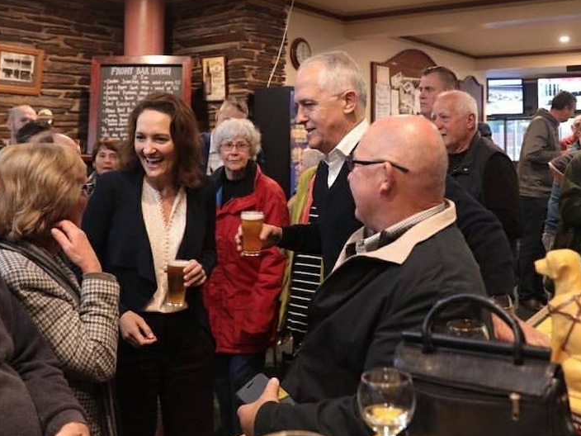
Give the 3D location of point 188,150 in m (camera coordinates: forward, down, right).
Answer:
(2.52, -0.24, -0.37)

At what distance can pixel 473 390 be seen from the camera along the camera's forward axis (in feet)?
3.36

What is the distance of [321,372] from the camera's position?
1.61 metres

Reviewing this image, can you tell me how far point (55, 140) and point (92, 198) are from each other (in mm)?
990

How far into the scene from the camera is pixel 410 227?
161 cm

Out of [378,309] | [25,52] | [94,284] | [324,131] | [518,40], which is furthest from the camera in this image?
[518,40]

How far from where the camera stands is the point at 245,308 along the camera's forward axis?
3.38 m

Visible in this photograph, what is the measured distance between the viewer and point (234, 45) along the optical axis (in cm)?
614

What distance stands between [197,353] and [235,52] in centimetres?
418

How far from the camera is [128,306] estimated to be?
2371mm

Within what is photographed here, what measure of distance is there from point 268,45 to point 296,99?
13.8 ft

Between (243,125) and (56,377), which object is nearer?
(56,377)

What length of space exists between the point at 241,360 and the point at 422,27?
5199 millimetres

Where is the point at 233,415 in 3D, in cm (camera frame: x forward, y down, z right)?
(332, 94, -27)

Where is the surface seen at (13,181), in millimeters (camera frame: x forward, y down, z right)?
(1804, -96, -724)

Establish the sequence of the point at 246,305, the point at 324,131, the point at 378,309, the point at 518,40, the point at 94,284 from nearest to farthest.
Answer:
1. the point at 378,309
2. the point at 94,284
3. the point at 324,131
4. the point at 246,305
5. the point at 518,40

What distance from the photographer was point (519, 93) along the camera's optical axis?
13.0 meters

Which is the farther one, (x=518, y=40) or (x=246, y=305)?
(x=518, y=40)

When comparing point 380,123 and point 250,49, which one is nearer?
point 380,123

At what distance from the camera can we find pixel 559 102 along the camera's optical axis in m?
6.99

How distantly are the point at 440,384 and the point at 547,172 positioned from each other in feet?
19.8

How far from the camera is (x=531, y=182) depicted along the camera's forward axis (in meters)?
6.67

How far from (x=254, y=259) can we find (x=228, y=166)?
0.52 m
